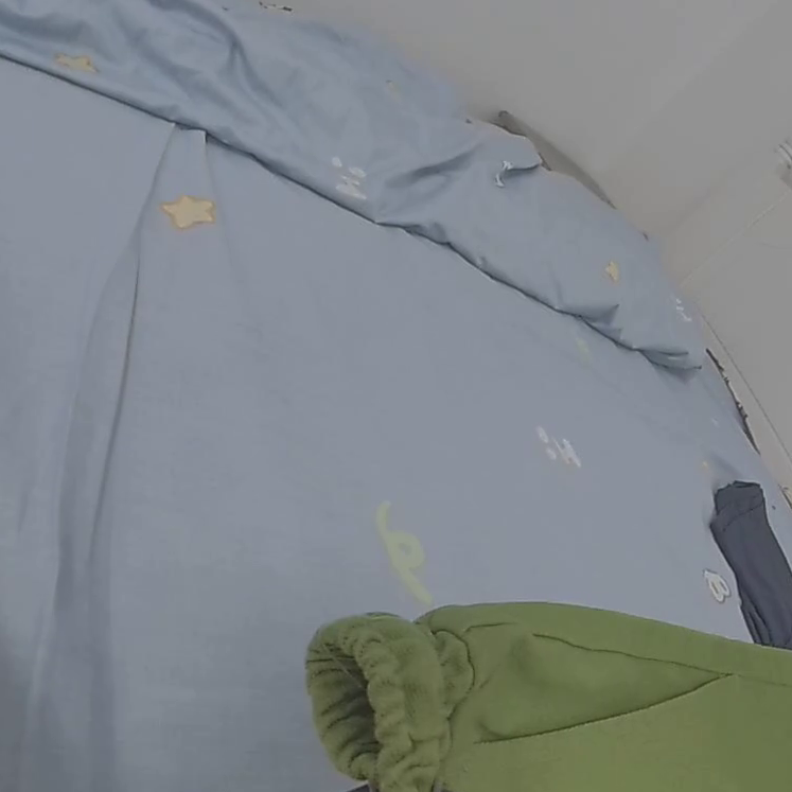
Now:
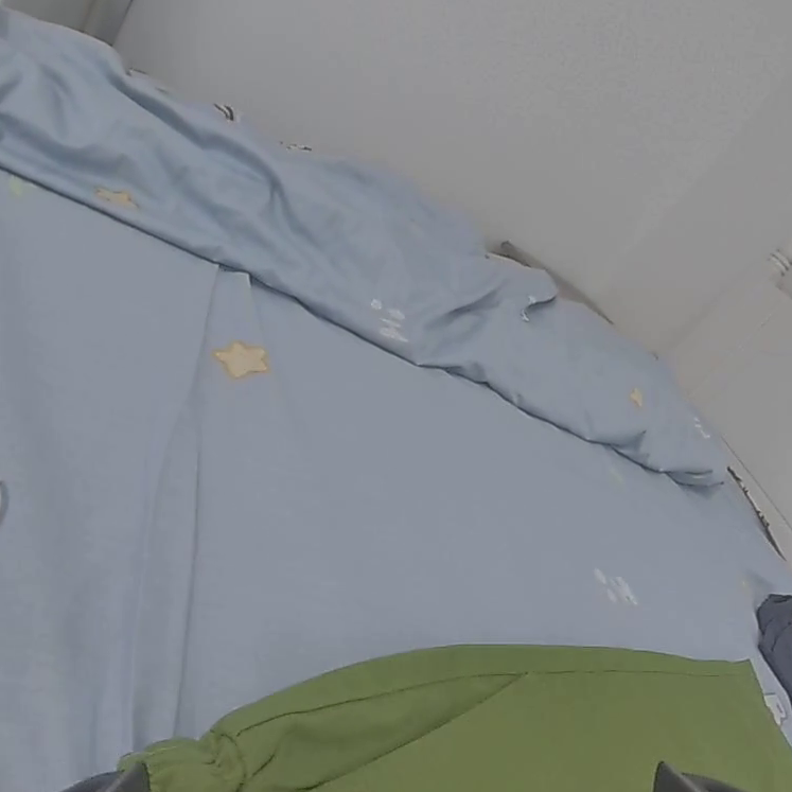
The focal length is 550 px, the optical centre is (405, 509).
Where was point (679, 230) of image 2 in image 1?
[687, 112]
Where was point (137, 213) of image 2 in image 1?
[95, 77]
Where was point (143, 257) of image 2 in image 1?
[98, 118]
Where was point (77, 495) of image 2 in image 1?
[20, 332]
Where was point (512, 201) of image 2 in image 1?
[513, 70]
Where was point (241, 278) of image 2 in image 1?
[196, 135]
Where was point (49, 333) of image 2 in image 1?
[1, 192]
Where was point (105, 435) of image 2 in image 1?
[48, 280]
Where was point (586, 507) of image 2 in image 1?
[540, 370]
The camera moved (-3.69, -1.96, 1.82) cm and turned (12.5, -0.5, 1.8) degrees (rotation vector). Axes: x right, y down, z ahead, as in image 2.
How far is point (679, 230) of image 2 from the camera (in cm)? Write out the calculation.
Match in image 1: (687, 112)
Lens distortion: too large to triangulate
Depth ≈ 141.9 cm
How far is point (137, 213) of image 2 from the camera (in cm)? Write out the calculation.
Match in image 1: (95, 77)
Lens distortion: too large to triangulate
Depth ≈ 34.4 cm
